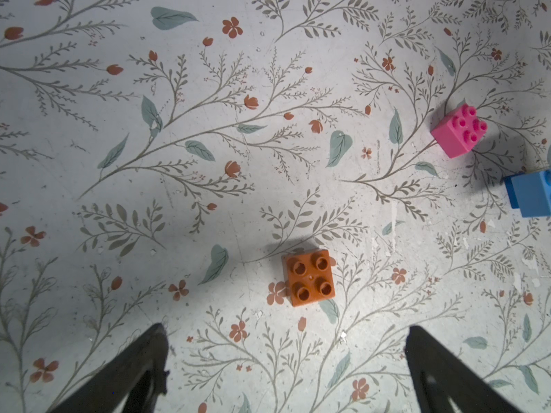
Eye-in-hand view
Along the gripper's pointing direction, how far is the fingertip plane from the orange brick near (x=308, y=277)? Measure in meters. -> About 0.060m
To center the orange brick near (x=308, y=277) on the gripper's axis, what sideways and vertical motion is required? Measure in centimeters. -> Right by 1.0cm; down by 2.5cm
